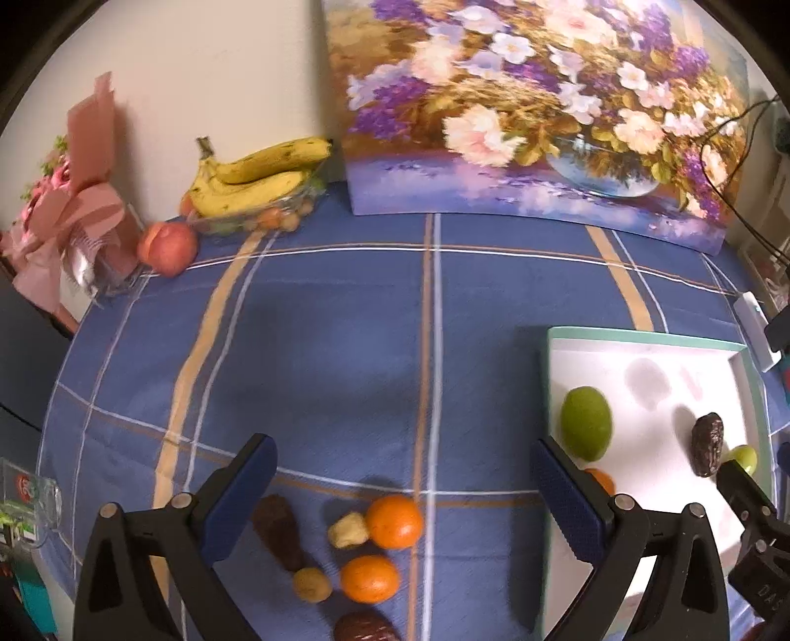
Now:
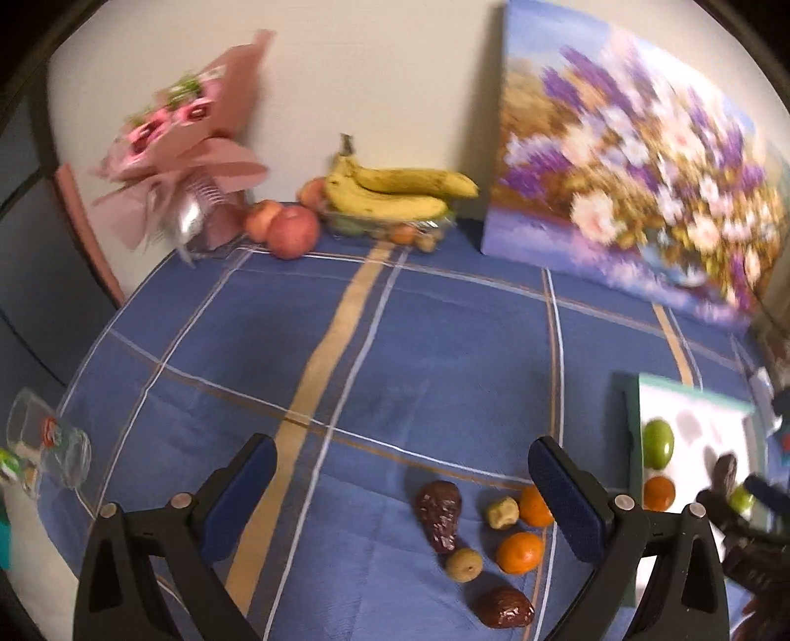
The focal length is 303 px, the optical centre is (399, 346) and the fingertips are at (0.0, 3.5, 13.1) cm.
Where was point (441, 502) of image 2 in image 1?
[270, 519]
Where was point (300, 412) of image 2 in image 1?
[174, 431]
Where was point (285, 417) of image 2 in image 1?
[165, 438]
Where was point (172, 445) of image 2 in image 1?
[103, 478]
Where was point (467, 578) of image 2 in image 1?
[313, 599]
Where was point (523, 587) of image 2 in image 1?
[392, 613]
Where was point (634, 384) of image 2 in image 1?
[545, 342]
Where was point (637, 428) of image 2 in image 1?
[548, 401]
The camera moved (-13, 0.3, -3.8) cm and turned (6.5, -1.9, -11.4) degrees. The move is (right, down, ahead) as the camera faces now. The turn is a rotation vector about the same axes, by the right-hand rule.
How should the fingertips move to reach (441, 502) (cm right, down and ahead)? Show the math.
Same point in image 1: (270, 519)
Lens distortion: too large to triangulate
Depth by eye ~ 18.6 cm
Right of the camera ~ 2.9 cm
Down from the camera ~ 10.7 cm
Offset = (right, down, depth) - fingertips = (2.9, 10.7, 18.6) - (0.0, 3.5, 13.1) = (2.9, 7.2, 5.5) cm
Between the fingers? no
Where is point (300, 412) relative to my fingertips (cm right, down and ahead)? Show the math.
Same point in image 1: (174, 431)
Lens distortion: too large to triangulate
Depth by eye ~ 25.5 cm
Right of the camera ~ -8.7 cm
Down from the camera ~ 5.9 cm
Offset = (right, down, depth) - fingertips = (-8.7, 5.9, 25.5) - (0.0, 3.5, 13.1) = (-8.7, 2.4, 12.4) cm
Between the fingers? no
